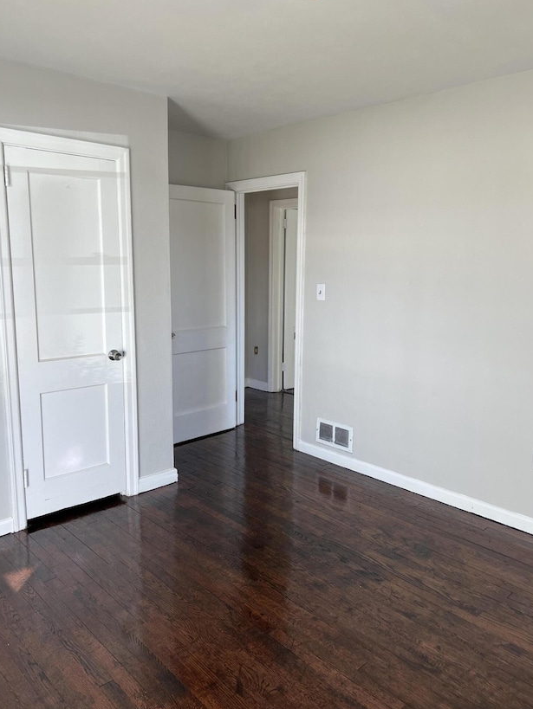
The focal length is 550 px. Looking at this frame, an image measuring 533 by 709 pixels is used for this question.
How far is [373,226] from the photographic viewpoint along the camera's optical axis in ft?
11.7

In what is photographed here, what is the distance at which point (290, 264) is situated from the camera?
591cm

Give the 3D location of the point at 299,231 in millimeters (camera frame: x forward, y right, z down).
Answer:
(3991, 240, -898)

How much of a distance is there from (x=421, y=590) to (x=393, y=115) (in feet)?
8.84

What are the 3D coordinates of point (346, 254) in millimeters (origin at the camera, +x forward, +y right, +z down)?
(3732, 544, -680)

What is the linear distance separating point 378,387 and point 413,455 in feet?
1.62

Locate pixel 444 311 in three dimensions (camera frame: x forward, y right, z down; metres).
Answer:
(3.23, 1.05, -0.26)

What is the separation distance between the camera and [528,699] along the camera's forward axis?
72.9 inches

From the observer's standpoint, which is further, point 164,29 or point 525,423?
point 525,423

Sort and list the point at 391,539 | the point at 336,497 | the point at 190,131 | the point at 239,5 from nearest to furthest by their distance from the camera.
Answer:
the point at 239,5, the point at 391,539, the point at 336,497, the point at 190,131

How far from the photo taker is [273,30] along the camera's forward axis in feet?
7.54

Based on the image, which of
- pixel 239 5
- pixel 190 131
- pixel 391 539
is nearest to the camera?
pixel 239 5

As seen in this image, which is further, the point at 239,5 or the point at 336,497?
the point at 336,497

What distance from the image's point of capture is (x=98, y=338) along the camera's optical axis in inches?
125

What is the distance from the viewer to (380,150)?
3.46 m

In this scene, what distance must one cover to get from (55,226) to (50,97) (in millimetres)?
656

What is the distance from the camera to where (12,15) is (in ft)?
7.17

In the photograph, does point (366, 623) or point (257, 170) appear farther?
point (257, 170)

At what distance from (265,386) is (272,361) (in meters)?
0.32

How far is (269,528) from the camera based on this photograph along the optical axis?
118 inches

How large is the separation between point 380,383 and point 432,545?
3.68 feet

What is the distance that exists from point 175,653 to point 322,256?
8.79ft

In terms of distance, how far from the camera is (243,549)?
2781mm
